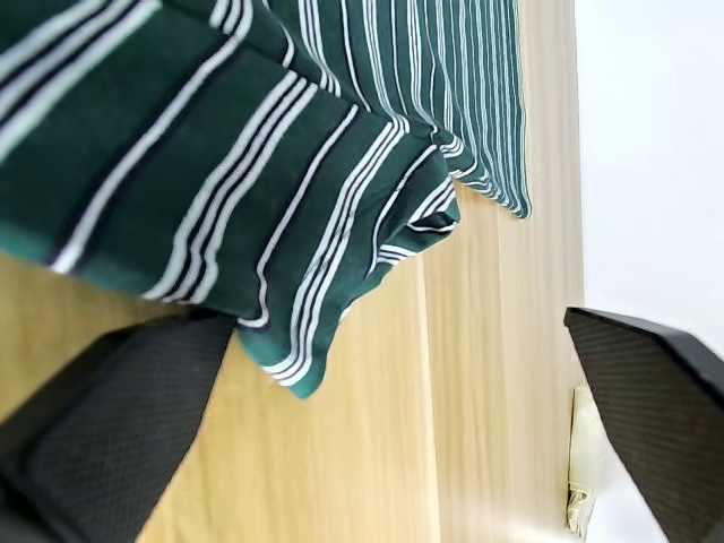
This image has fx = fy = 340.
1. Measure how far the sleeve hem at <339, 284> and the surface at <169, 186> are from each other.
That's roughly 6.4 cm.
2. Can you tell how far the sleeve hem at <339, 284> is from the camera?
Approximately 13.1 cm.
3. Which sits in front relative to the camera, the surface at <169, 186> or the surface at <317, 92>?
It's the surface at <169, 186>.
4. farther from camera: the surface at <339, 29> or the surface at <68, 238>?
The farther one is the surface at <339, 29>.
